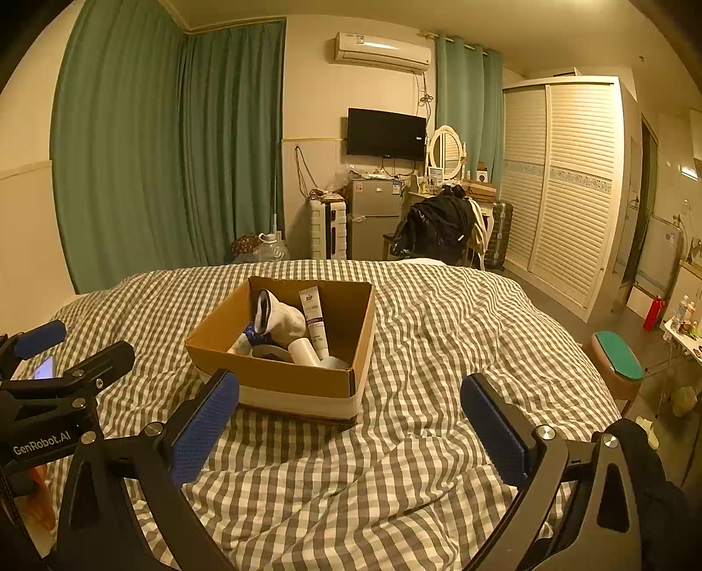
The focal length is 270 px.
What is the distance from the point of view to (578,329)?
156.8 cm

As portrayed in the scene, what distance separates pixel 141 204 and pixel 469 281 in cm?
186.7

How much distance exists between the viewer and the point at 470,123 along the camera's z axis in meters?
2.204

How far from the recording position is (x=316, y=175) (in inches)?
88.01

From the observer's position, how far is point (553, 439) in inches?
2.40

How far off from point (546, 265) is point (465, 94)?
1.899 m

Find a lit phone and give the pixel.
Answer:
[44, 368]

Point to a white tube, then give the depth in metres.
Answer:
[316,318], 0.425 metres

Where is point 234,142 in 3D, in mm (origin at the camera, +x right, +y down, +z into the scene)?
(-1040, -1357, 1983)

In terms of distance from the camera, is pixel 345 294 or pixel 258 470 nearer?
pixel 258 470

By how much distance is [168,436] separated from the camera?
0.214 ft

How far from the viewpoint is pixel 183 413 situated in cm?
7.8

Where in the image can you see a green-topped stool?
[617,358]

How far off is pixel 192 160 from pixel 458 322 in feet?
8.174

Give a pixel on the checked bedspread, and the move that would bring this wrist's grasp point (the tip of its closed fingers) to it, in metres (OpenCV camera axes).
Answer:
(438, 333), offset (0.163, 0.036, 0.354)

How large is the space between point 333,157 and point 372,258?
978mm

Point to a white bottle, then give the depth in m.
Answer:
[304, 351], 0.359 m

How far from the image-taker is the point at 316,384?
27.8 centimetres

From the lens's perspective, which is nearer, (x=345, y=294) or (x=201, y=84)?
(x=345, y=294)

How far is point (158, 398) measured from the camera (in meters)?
0.331

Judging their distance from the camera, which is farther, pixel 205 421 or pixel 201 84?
pixel 201 84

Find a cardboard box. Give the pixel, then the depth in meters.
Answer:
(281, 380), 0.283 meters

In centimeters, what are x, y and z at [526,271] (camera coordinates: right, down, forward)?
(179.4, -23.6, 233.3)
